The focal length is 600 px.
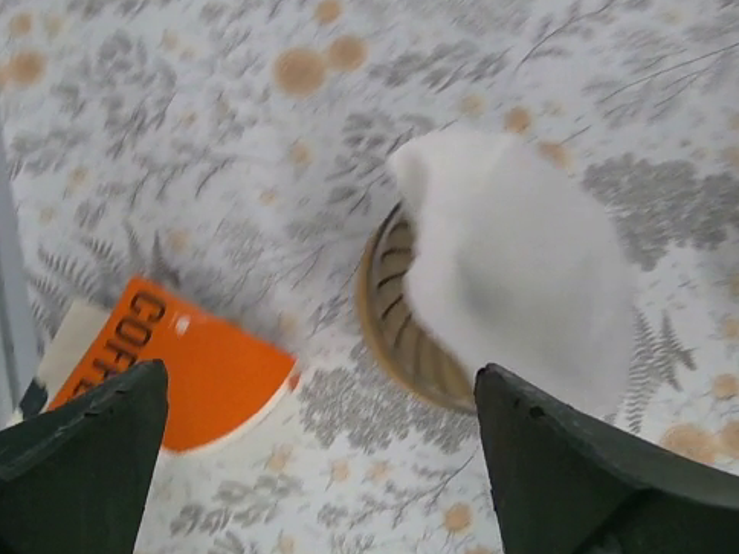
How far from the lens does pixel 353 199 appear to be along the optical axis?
0.463 meters

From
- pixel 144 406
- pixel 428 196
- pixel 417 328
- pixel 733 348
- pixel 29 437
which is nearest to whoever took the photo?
pixel 29 437

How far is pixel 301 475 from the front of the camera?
1.443 feet

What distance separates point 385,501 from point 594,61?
1.226 ft

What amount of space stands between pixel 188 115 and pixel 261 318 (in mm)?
172

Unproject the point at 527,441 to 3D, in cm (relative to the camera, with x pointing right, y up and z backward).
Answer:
(2.9, -3.0, -11.1)

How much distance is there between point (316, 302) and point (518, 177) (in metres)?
0.250

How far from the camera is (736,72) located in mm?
480

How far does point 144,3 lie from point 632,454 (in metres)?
0.511

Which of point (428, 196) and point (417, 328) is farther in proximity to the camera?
point (417, 328)

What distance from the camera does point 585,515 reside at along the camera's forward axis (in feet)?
0.286

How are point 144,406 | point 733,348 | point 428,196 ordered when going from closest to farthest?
point 144,406 → point 428,196 → point 733,348

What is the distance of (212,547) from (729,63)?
1.774 ft

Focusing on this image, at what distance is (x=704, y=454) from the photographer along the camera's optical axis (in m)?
0.449

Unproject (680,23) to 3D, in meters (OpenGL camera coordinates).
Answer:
(0.240, 0.197, -0.484)

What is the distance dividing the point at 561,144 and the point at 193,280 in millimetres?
302

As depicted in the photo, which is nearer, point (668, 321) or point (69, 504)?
point (69, 504)

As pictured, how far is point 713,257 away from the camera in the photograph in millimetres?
465

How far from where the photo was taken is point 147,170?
18.17 inches

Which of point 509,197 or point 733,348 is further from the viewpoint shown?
point 733,348

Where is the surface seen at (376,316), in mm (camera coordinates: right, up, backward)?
(3, -18, -264)

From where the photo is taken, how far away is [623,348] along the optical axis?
0.758 feet

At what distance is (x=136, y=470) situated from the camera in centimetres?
12.0
